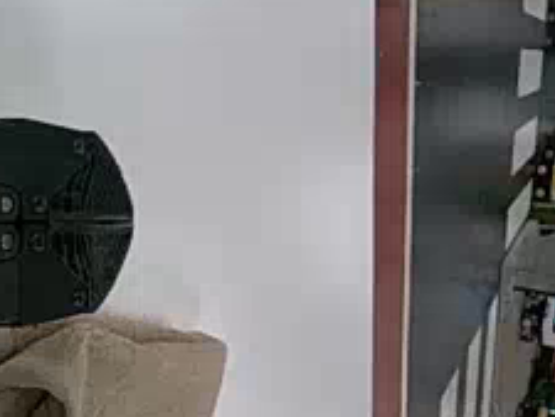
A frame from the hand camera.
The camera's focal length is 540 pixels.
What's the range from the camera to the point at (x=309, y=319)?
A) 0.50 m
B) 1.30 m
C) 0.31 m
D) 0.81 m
A) 0.50 m
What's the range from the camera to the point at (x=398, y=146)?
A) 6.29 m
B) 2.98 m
B) 2.98 m
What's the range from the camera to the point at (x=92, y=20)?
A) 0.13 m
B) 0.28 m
B) 0.28 m
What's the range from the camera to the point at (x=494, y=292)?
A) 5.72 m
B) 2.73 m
A) 5.72 m
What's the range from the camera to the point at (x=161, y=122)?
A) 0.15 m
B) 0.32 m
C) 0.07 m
B) 0.32 m
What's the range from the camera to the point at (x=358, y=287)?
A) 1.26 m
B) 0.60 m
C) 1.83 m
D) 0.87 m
B) 0.60 m
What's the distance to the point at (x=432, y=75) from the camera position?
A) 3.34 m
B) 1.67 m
A) 3.34 m
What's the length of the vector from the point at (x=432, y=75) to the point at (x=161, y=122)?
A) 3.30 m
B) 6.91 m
A) 3.30 m
